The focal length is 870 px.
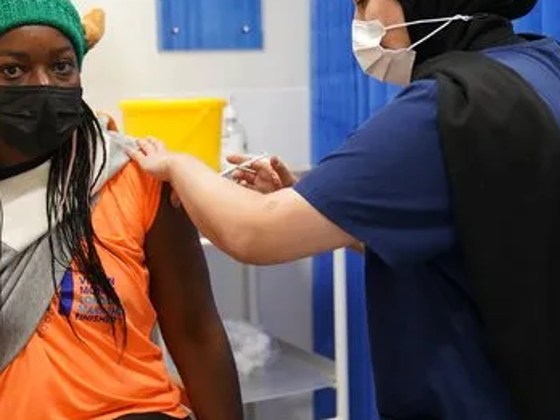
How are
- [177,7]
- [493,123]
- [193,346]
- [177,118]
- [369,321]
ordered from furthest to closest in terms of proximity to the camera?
1. [177,7]
2. [177,118]
3. [193,346]
4. [369,321]
5. [493,123]

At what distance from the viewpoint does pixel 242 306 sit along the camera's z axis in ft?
8.24

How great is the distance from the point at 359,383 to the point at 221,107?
2.94ft

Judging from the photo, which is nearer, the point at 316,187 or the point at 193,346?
the point at 316,187

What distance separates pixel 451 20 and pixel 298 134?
143cm

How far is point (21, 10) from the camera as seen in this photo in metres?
1.26

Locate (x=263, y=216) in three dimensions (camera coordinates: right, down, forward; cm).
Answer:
(-2, 1, 105)

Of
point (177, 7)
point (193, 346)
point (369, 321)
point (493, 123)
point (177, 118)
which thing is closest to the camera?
point (493, 123)

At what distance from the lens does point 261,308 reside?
256cm

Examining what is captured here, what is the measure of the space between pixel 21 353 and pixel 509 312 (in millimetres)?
713

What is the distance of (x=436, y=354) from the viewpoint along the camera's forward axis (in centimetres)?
105

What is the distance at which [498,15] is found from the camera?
1.14 metres

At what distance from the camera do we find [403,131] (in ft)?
3.23

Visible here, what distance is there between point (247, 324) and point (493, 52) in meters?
1.42

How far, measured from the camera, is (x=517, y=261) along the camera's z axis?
966 mm

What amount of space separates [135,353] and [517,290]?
0.62 m

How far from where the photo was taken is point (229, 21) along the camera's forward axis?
2.39m

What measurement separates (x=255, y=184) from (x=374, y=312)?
0.38 meters

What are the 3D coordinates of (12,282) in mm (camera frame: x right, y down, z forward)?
(-406, 110, 1295)

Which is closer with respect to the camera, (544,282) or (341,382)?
(544,282)

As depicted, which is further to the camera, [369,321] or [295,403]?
[295,403]

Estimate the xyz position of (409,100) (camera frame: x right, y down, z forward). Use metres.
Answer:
(0.15, -0.13, 1.00)

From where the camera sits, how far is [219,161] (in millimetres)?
2000
